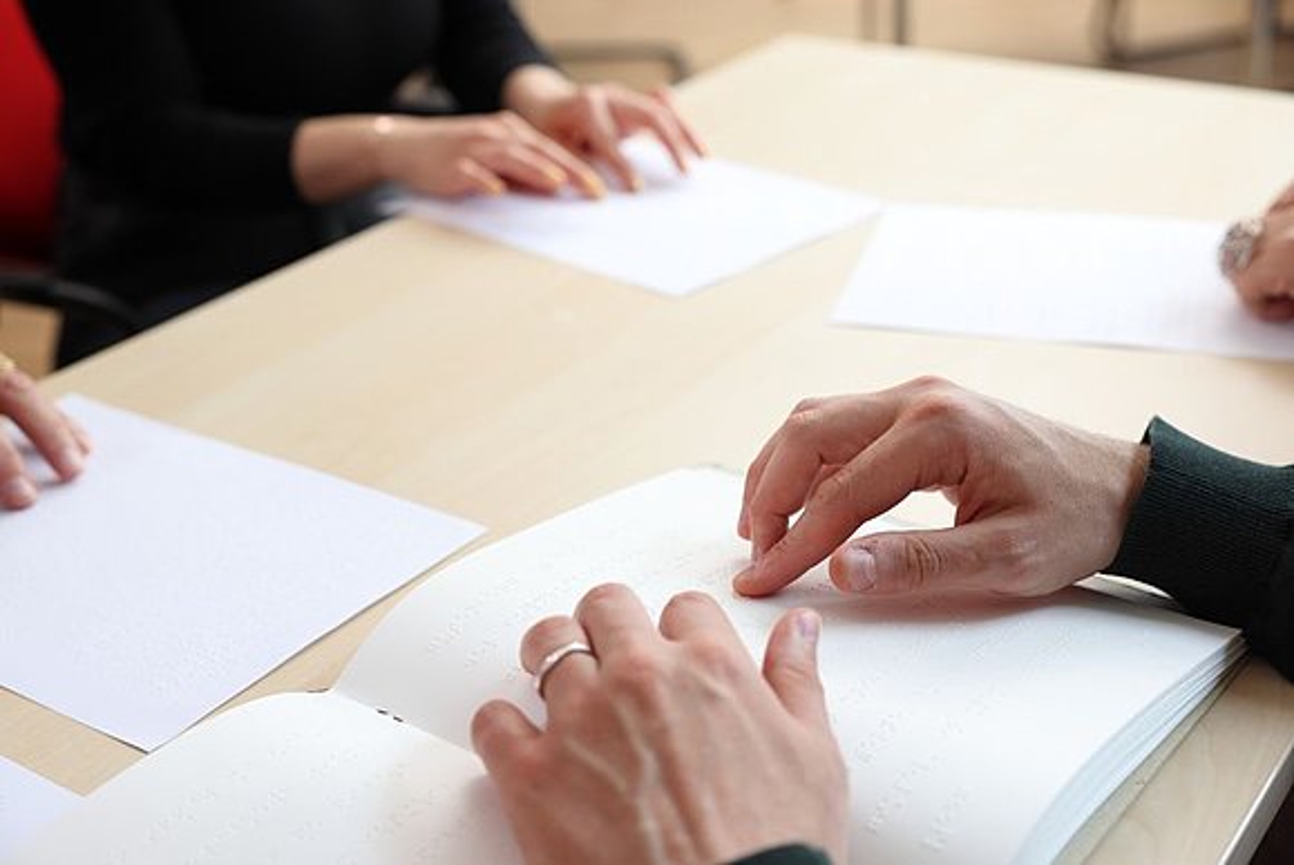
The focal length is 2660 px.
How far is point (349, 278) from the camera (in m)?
1.68
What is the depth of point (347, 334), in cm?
160.1
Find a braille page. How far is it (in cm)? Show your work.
Pixel: (662, 220)
Edge pixels: (398, 206), (877, 206)
Apparent size = 877 - 398 = 479 px
True size ~ 31.0 cm
Depth = focal length * true size / apparent size = 2660 * 31.0 / 479 = 172.2 cm
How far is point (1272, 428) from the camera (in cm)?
141.9
